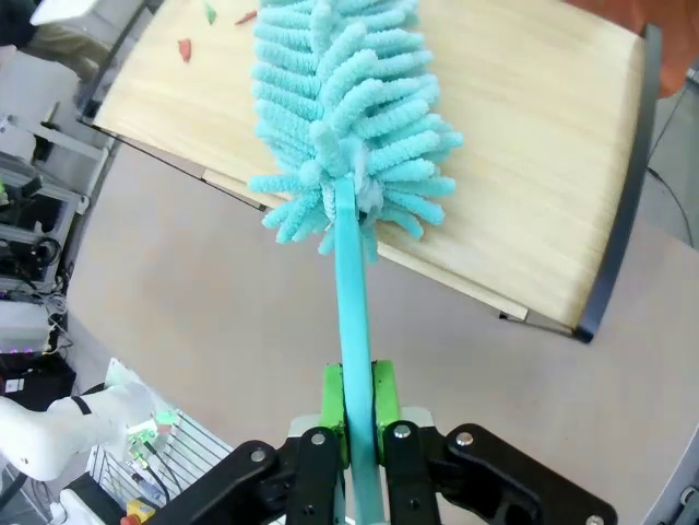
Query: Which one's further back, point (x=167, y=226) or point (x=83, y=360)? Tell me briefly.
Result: Of point (x=167, y=226) and point (x=83, y=360), the one sitting further away is point (x=83, y=360).
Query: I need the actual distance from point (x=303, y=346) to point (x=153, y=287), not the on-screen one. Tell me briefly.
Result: The distance separating point (x=303, y=346) and point (x=153, y=287) is roughly 29.4 cm.
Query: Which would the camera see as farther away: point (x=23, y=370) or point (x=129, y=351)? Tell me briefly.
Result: Looking at point (x=23, y=370) and point (x=129, y=351), the one further back is point (x=23, y=370).
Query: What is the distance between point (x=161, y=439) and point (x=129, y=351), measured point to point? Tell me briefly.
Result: Measured in 3D, the distance from point (x=161, y=439) to point (x=129, y=351) is 22.9 cm.
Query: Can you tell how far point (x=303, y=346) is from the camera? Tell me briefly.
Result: The depth of point (x=303, y=346) is 54.5 cm.
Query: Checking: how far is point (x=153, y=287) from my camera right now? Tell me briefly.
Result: From the lens, point (x=153, y=287) is about 63.2 cm away.
